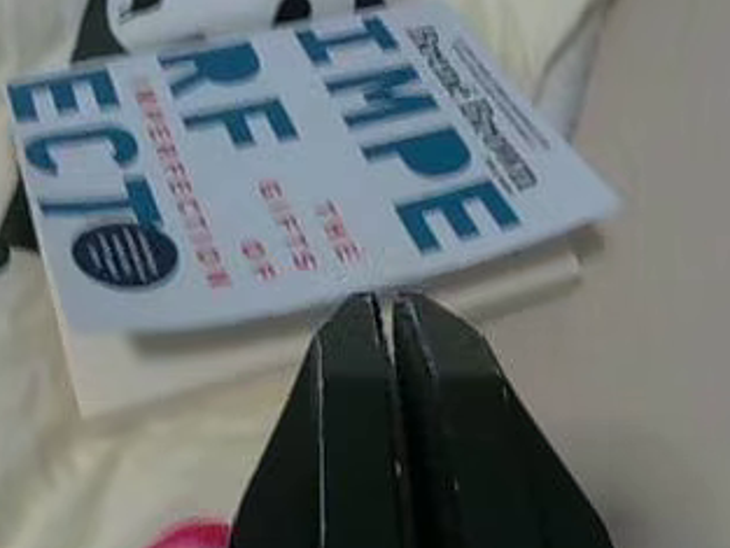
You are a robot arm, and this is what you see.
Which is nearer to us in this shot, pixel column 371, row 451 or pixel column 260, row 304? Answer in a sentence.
It looks like pixel column 371, row 451 is nearer.
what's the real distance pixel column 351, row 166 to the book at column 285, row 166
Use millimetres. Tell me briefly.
About 24 millimetres, straight-line.
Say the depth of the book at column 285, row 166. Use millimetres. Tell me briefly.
350 millimetres.
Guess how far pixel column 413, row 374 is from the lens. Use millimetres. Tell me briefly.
Looks like 91 millimetres.
